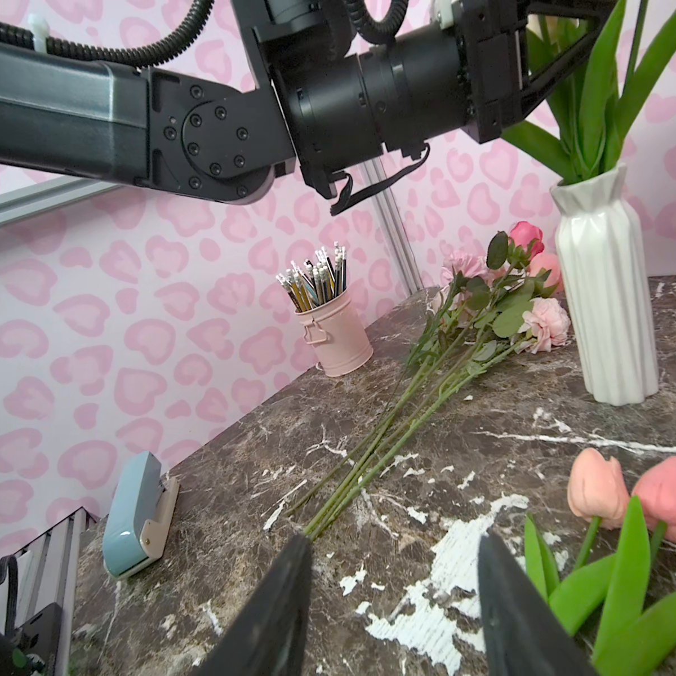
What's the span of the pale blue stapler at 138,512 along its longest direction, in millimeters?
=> That's around 137 mm.
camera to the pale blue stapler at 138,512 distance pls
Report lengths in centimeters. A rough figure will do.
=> Maybe 41 cm.
